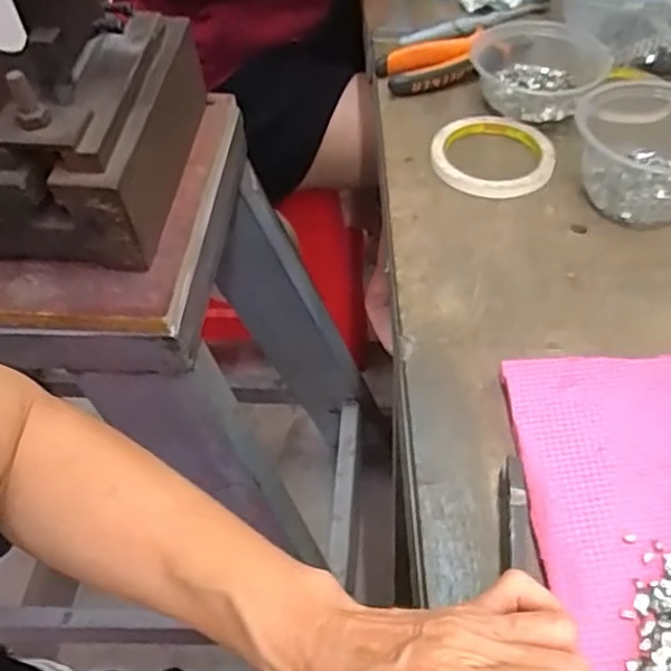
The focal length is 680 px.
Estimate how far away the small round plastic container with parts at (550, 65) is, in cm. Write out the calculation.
Edges: (471, 60), (612, 60)
Real size ≈ 12.3 cm
Size in pixels = 612 - 471 = 141 px
Distance from the camera = focal length * real size / size in pixels = 680 * 12.3 / 141 = 59.3 cm
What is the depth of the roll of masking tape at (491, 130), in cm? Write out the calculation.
Edges: (431, 144), (553, 172)
Real size ≈ 10.1 cm
Size in pixels = sqrt((553 - 431)^2 + (172 - 144)^2) = 125 px
Distance from the camera = focal length * real size / size in pixels = 680 * 10.1 / 125 = 54.9 cm
